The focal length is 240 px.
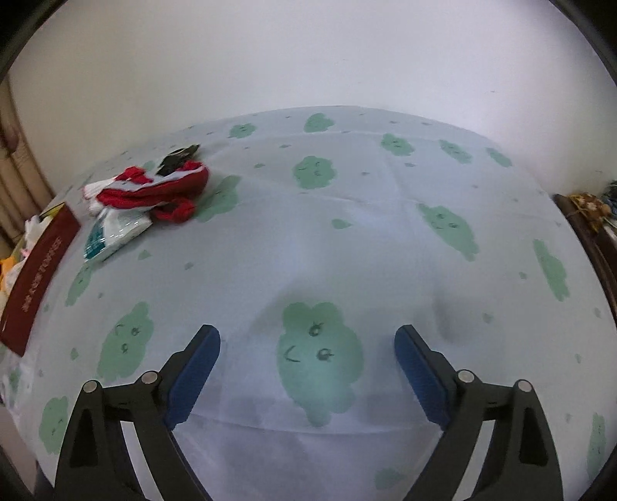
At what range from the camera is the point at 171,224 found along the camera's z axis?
20.0cm

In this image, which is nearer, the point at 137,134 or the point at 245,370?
the point at 245,370

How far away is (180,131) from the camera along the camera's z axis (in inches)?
15.93

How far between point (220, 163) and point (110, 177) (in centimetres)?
30.5

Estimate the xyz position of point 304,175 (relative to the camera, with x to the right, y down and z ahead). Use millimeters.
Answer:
(-2, -88, 230)

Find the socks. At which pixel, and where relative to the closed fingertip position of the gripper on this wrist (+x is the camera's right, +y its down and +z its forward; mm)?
(149,193), offset (-138, -96, 38)

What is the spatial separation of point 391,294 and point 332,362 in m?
0.055

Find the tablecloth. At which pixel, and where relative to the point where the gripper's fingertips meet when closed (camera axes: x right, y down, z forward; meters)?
(347, 239), offset (0.028, -0.052, 0.039)

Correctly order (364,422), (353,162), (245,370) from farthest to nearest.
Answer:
(353,162), (245,370), (364,422)

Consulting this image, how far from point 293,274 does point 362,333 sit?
0.058 metres

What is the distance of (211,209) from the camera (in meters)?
0.207

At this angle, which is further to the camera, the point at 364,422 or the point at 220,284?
the point at 220,284

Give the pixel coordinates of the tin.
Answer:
(37, 270)

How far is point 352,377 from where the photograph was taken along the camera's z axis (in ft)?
0.357

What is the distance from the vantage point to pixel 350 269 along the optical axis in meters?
0.151

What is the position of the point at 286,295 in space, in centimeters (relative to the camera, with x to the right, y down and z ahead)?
(-1.2, 2.0, 14.3)

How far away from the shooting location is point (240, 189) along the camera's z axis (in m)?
0.223

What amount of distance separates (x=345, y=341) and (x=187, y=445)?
0.351ft

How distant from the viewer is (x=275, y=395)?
10.6 cm

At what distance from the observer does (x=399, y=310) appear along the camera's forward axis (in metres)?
0.130
